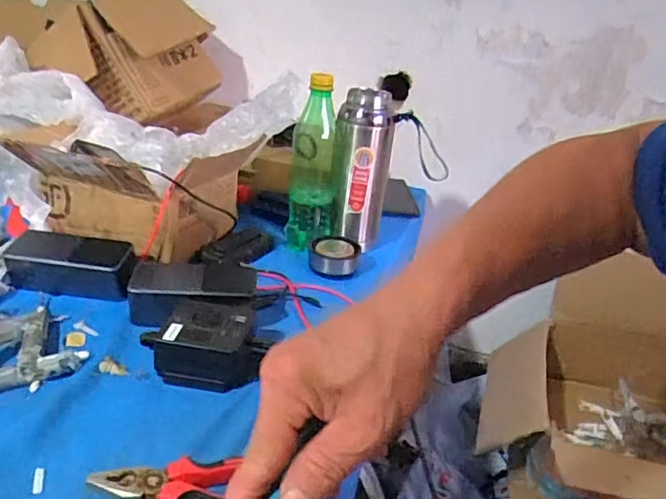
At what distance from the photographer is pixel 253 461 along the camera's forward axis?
0.27m

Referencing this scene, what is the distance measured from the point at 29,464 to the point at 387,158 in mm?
517

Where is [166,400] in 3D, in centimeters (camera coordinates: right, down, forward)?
(-14.8, 13.5, 50.3)

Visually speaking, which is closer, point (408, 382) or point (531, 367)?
point (408, 382)

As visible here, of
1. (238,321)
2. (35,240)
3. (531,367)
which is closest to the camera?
(238,321)

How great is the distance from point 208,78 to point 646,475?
92.1cm

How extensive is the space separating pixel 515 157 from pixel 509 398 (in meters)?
0.45

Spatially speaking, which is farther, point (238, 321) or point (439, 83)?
point (439, 83)

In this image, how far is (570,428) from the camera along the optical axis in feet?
3.27

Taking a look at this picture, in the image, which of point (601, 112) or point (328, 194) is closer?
point (328, 194)

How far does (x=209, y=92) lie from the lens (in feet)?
3.35

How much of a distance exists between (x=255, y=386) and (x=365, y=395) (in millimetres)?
279

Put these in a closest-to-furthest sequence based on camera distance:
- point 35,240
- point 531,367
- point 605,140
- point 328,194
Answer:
point 605,140 → point 35,240 → point 328,194 → point 531,367

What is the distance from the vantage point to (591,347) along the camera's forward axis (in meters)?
1.03

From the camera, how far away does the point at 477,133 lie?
106.1 cm

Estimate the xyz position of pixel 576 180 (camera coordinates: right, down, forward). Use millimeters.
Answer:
(156, -44, 359)

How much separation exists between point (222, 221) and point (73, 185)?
0.614ft

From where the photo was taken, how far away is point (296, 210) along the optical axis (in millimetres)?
757

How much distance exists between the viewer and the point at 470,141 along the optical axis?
3.490 ft

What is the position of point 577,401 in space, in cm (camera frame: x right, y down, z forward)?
(45.5, 28.3, 104.2)

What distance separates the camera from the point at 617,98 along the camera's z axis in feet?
3.35

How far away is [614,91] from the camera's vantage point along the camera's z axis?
101.5cm

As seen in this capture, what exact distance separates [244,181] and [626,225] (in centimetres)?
60.1
